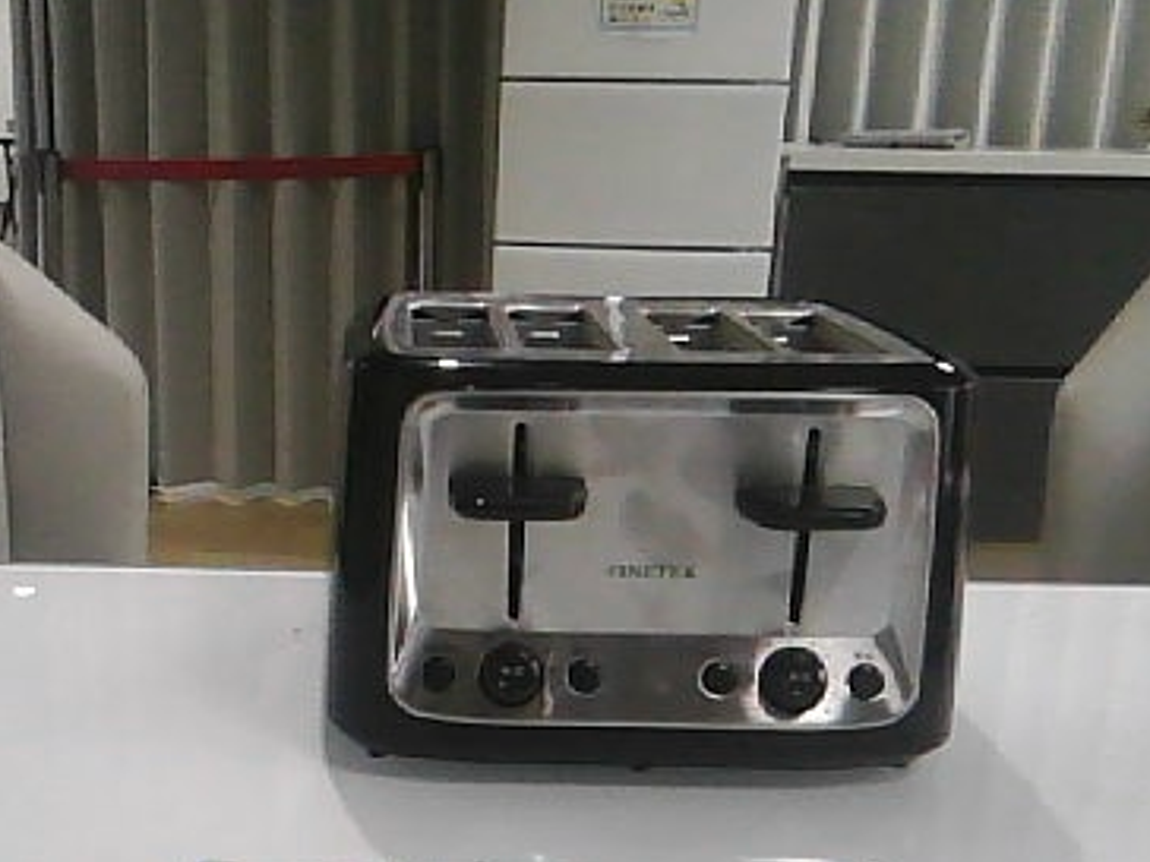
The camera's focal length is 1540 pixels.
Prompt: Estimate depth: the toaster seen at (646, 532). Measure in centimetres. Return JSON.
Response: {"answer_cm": 62.3}

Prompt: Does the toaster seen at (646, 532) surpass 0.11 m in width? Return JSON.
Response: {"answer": true}

